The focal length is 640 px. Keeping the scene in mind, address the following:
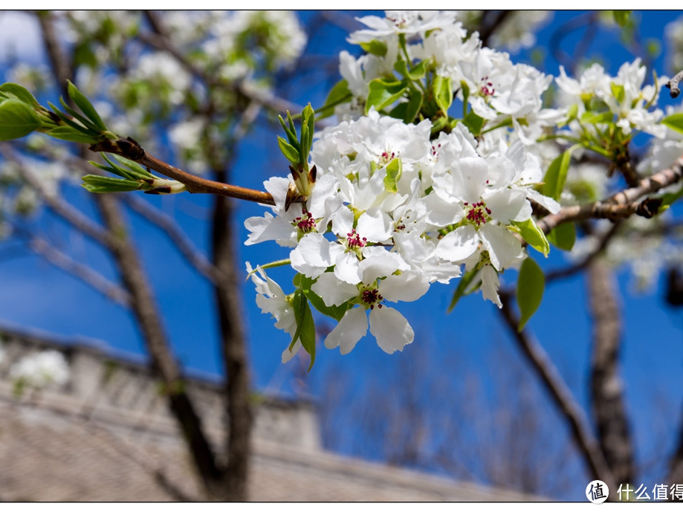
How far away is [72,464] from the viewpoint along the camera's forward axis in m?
5.52

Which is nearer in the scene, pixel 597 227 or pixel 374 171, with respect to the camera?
pixel 374 171

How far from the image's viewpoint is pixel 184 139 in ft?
12.4

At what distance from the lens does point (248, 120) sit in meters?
3.65

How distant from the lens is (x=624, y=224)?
4012 mm

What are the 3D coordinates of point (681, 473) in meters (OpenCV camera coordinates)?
(1.89, 1.21, 3.62)

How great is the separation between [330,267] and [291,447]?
684 centimetres

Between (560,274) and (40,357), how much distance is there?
3481 mm

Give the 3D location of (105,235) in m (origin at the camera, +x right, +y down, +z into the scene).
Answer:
(-1.40, -0.12, 3.81)

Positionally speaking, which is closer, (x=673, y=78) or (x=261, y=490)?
(x=673, y=78)

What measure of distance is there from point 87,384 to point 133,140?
241 inches

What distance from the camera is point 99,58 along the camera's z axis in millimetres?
3645

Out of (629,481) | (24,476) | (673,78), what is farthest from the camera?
(24,476)

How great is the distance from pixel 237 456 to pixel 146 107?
2178 mm

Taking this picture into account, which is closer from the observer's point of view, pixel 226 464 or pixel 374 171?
pixel 374 171

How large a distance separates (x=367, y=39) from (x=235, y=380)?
10.2 ft

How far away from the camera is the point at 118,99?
3979 mm

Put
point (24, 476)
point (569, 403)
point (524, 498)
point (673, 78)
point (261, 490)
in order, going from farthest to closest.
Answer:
point (524, 498), point (261, 490), point (24, 476), point (569, 403), point (673, 78)

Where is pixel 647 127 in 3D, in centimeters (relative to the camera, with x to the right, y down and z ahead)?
(52, -22, 110)

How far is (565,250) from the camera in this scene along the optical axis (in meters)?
0.99

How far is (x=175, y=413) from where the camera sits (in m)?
3.74

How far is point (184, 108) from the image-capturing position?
4.06 metres

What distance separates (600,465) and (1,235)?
165 inches
